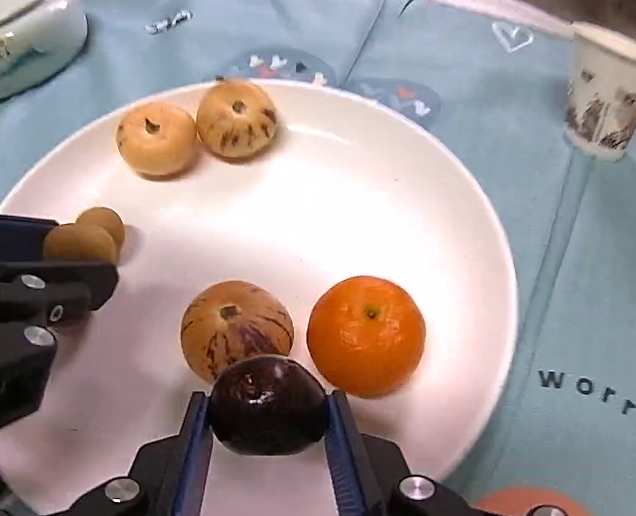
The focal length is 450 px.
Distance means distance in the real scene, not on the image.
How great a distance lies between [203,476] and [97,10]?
49.6 cm

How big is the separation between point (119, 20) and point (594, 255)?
17.91 inches

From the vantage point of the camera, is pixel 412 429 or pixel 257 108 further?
pixel 257 108

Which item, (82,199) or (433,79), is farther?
(433,79)

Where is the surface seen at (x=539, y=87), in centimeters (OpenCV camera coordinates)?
(17.9, -13.7, 31.0)

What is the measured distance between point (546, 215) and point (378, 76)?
0.512 ft

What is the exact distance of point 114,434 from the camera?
157mm

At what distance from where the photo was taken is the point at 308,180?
0.240 m

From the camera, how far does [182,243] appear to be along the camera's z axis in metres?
0.216

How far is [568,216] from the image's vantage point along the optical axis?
9.27 inches

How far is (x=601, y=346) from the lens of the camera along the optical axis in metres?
0.188

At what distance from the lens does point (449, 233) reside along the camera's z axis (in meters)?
0.207

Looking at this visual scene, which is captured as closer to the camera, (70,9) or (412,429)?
(412,429)

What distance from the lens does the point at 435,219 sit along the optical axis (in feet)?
0.702

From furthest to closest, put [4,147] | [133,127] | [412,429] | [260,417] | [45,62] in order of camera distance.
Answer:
[45,62]
[4,147]
[133,127]
[412,429]
[260,417]

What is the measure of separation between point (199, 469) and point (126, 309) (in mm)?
123

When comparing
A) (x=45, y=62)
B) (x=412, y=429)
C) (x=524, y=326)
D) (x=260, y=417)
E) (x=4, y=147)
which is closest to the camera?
(x=260, y=417)

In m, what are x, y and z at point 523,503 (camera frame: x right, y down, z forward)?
(0.086, 0.096, 0.147)

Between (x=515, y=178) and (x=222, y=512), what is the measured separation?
0.776 ft

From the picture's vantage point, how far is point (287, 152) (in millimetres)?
250

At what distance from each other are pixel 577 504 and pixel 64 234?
0.776ft

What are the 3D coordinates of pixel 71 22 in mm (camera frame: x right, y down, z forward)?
(-213, -218, 318)

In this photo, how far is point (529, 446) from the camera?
162 millimetres
